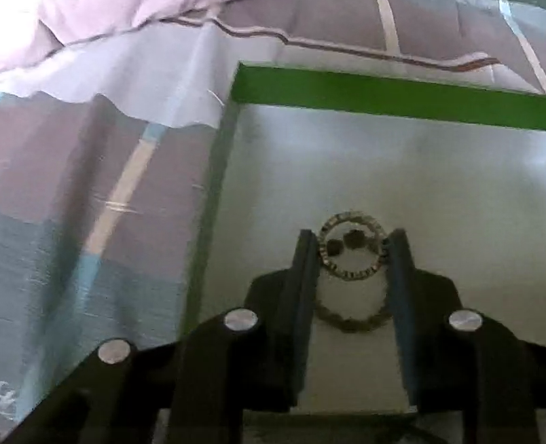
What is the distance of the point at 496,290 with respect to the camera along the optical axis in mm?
242

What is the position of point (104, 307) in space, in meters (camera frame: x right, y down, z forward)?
(-0.103, 0.055, 0.237)

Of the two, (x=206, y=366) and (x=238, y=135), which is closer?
(x=206, y=366)

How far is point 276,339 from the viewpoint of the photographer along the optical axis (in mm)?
86

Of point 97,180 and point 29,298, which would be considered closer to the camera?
point 29,298

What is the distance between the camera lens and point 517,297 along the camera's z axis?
238 mm

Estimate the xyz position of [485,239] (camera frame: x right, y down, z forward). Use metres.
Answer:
(0.145, 0.017, 0.264)

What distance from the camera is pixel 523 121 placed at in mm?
265

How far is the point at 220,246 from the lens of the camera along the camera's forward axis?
0.236 m

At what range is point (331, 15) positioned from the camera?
1.393ft

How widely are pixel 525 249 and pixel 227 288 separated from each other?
0.204 m

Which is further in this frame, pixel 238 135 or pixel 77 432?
pixel 238 135

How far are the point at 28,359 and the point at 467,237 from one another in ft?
0.944

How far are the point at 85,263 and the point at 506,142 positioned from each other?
315mm

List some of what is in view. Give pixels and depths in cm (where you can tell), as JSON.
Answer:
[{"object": "dark beaded bracelet", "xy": [350, 275]}, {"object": "green-rimmed box", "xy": [405, 96], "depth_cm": 26.3}]

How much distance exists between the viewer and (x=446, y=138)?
284 millimetres

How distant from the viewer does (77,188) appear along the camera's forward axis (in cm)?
27.5

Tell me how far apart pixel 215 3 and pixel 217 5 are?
0.039 ft
